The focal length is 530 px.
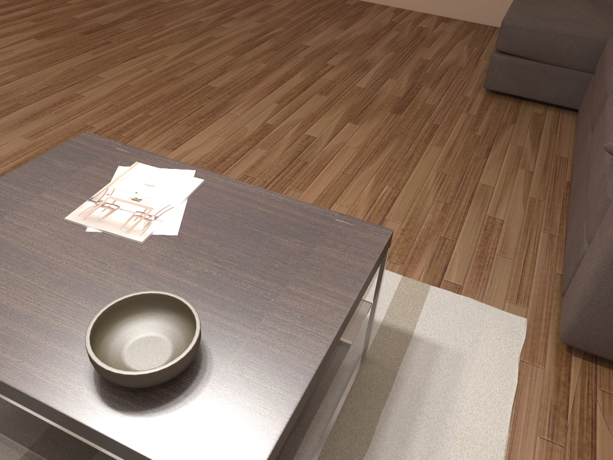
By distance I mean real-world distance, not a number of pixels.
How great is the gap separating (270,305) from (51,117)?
243cm

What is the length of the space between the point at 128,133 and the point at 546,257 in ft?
7.40

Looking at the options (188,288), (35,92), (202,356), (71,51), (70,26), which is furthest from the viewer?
(70,26)

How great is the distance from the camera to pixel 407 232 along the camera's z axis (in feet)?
7.98

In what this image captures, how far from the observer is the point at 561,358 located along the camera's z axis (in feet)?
6.25

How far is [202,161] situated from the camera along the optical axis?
2797mm

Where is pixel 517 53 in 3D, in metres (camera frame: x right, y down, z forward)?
(1.41, -1.18, 3.55)

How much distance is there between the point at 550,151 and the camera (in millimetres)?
3183

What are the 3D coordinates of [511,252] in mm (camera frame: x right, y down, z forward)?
(916, 100, 2372)

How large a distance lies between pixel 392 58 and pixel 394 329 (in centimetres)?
293

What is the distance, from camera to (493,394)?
68.8 inches

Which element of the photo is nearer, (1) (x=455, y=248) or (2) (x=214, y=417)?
(2) (x=214, y=417)

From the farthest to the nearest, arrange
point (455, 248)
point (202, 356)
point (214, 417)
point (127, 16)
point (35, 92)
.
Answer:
point (127, 16), point (35, 92), point (455, 248), point (202, 356), point (214, 417)

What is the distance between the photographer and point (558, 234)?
251 cm

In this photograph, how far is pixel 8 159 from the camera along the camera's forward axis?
268cm

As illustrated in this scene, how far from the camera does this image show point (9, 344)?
1.09 meters

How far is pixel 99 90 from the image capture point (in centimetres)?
340

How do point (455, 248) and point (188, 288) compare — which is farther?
point (455, 248)

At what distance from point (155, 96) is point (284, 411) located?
281 cm

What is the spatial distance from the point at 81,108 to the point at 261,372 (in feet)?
8.69

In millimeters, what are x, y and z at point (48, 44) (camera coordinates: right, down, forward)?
(-1922, -1382, 3959)

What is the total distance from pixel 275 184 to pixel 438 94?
5.53 ft

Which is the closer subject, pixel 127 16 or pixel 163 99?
pixel 163 99
